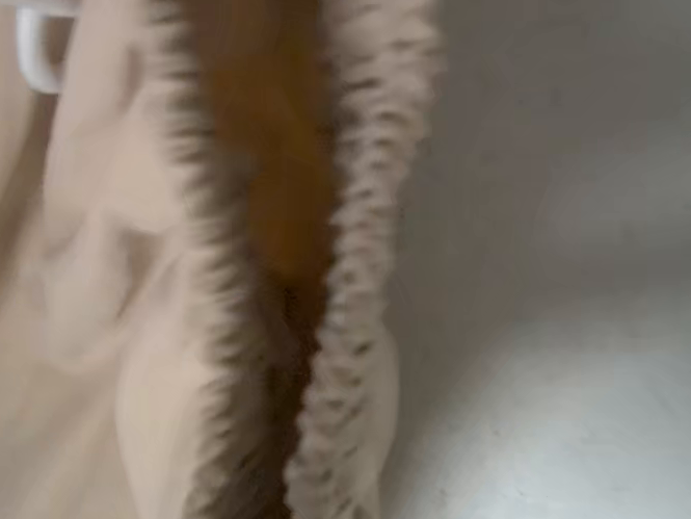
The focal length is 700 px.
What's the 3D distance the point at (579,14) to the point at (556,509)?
9.9 centimeters
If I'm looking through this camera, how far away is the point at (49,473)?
21.0 centimeters
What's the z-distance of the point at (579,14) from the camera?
14.6 centimeters
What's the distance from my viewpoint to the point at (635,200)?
14.0 centimeters
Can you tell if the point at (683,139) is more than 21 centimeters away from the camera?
no
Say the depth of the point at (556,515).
15.3 centimeters
